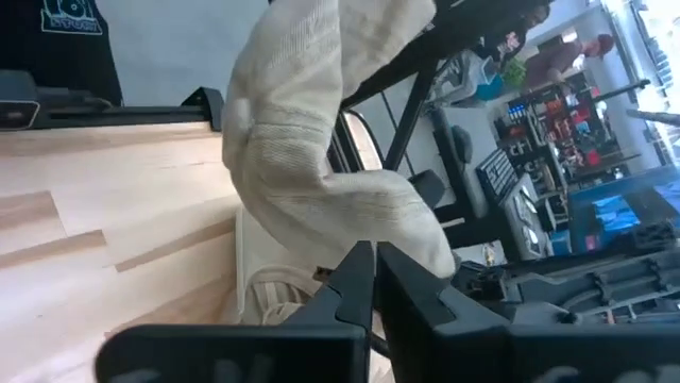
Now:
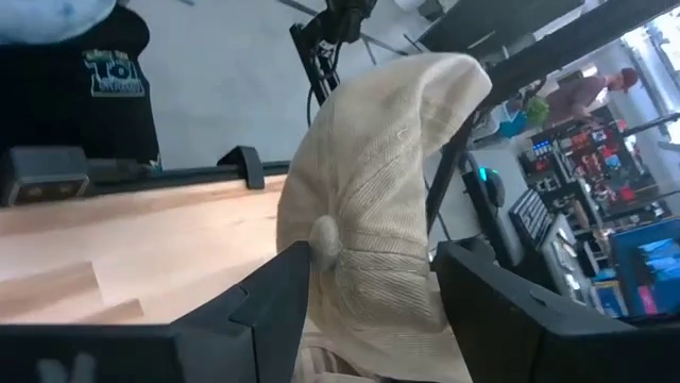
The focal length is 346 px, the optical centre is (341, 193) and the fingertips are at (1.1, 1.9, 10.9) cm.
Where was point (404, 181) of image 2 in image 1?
[315, 70]
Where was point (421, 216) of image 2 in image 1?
[332, 104]
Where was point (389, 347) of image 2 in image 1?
[298, 212]
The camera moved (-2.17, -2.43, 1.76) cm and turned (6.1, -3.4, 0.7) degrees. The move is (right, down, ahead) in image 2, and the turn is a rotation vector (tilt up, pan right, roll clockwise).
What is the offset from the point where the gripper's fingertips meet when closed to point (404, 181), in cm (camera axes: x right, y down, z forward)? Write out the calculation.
Same point in image 1: (315, 70)
Lens distortion: small
With the camera's turn undone = (315, 70) rotated by (-6.1, 3.4, -0.7) degrees = (335, 111)
Shift in y = 111 - 181 = -70 px
Pixels from centre = 111 - 193 = -82 px
Depth = (focal length * move down - pixels from centre * move ahead) / shift = (346 * (-2.43) - (-82) * 1.76) / (-70) = (-840.78 - (-144.32)) / (-70) = -696.46 / (-70) = 9.9 cm
Right of the camera = (x - centre x) * depth / focal length = (404 - 341) * 9.9 / 346 = 1.8 cm
Down from the camera = (y - centre y) * depth / focal length = (181 - 193) * 9.9 / 346 = -0.3 cm
From the fingertips = (right, down, depth) - fingertips = (1.8, -0.3, 9.9) - (1.1, 1.9, 10.9) = (0.7, -2.2, -1.0) cm
Between the fingers? no
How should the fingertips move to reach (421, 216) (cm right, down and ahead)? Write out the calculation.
Same point in image 1: (332, 104)
Lens distortion: small
With the camera's turn undone = (332, 104) rotated by (-6.1, 3.4, -0.7) degrees = (352, 142)
Shift in y = 142 - 216 = -74 px
Pixels from centre = 142 - 193 = -51 px
Depth = (focal length * move down - pixels from centre * move ahead) / shift = (346 * (-2.43) - (-51) * 1.76) / (-74) = (-840.78 - (-89.76)) / (-74) = -751.02 / (-74) = 10.1 cm
Right of the camera = (x - centre x) * depth / focal length = (421 - 341) * 10.1 / 346 = 2.3 cm
Down from the camera = (y - centre y) * depth / focal length = (216 - 193) * 10.1 / 346 = 0.7 cm
From the fingertips = (right, down, depth) - fingertips = (2.3, 0.7, 10.1) - (1.1, 1.9, 10.9) = (1.2, -1.2, -0.8) cm
Between the fingers? maybe
